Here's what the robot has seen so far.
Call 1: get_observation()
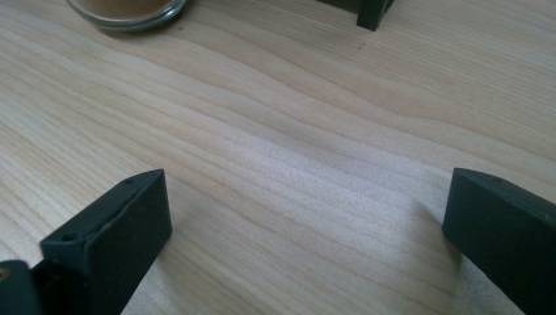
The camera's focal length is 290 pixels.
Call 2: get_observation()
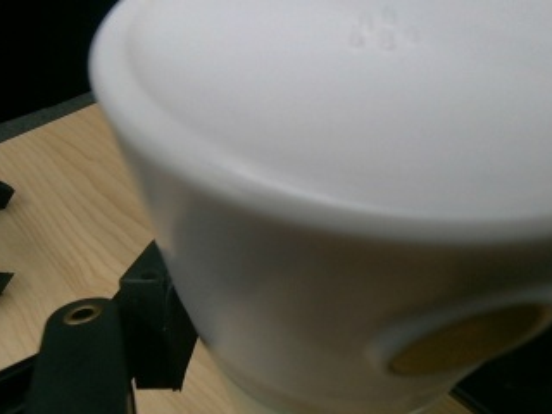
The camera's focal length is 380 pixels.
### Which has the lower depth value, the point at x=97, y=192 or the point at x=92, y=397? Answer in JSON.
{"estimate": "point at x=92, y=397"}

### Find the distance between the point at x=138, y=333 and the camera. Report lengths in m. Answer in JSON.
{"estimate_m": 0.072}

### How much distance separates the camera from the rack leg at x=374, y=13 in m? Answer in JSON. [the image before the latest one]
{"estimate_m": 0.109}

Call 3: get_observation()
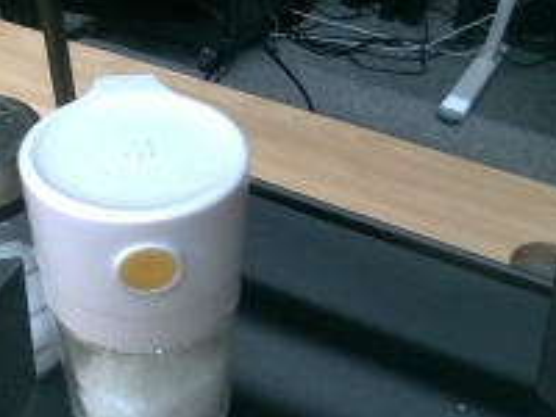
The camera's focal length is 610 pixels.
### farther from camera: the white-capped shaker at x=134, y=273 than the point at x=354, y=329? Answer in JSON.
{"estimate": false}

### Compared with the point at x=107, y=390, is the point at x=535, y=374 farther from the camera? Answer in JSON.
{"estimate": true}

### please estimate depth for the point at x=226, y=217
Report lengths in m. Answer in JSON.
{"estimate_m": 0.148}

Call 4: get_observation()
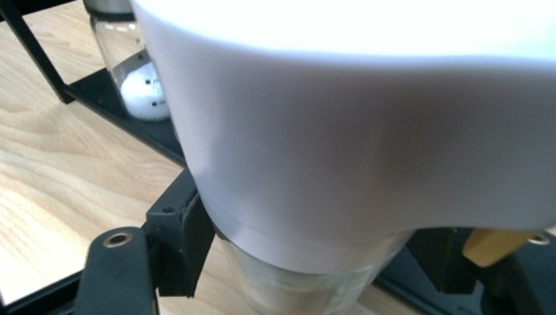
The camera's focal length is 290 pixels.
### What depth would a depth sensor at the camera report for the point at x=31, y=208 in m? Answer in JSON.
{"estimate_m": 0.208}

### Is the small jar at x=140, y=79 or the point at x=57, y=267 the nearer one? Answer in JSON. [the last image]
{"estimate": "point at x=57, y=267"}

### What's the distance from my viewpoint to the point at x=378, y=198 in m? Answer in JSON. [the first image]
{"estimate_m": 0.086}

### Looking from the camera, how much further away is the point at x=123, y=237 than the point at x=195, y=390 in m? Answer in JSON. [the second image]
{"estimate_m": 0.067}

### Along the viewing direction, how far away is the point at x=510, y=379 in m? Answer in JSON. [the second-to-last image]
{"estimate_m": 0.270}

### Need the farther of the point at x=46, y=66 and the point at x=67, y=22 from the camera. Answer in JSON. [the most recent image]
{"estimate": "point at x=67, y=22"}

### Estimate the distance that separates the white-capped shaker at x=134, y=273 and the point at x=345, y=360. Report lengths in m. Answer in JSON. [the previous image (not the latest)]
{"estimate_m": 0.150}

